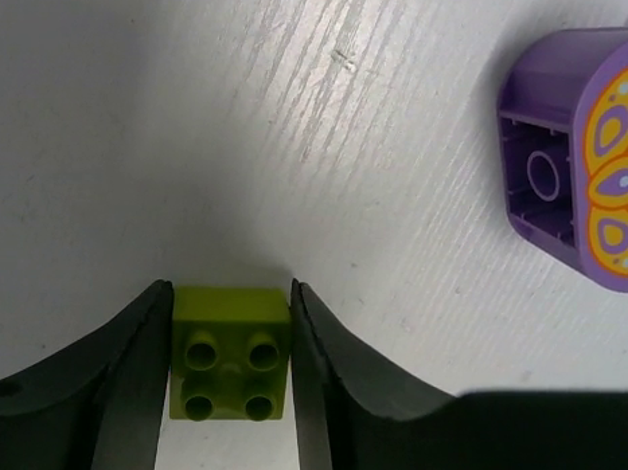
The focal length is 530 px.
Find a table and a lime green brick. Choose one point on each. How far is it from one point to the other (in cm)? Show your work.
Table: pixel (94, 66), depth ≈ 12.8 cm
Lime green brick: pixel (230, 375), depth ≈ 13.6 cm
Difference across the image ≈ 8.4 cm
Depth difference = 13.6 − 12.8 = 0.8 cm
Distance = √(difference across the image² + depth difference²) = √(8.4² + 0.8²) = 8.4 cm
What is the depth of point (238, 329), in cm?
13.2
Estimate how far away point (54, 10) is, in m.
0.12
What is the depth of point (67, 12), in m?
0.12
